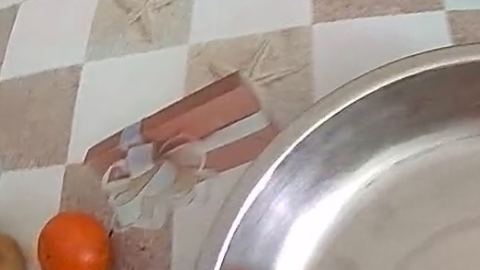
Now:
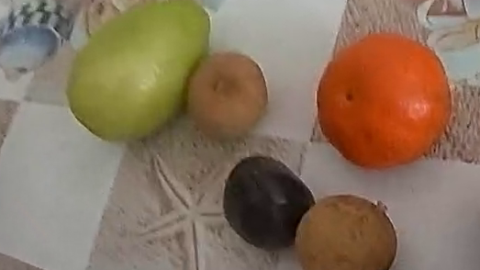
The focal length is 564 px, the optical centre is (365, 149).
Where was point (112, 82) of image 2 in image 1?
out of view
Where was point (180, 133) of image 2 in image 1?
out of view
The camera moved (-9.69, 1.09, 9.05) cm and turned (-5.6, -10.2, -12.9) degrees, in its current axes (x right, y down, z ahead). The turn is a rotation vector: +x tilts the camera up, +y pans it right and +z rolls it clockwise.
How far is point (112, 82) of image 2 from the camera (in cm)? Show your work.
Same point in image 1: out of view, so can't triangulate
Estimated depth: about 15.6 cm
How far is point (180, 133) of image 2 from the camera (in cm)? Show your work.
Same point in image 1: out of view, so can't triangulate
Estimated depth: about 18.2 cm
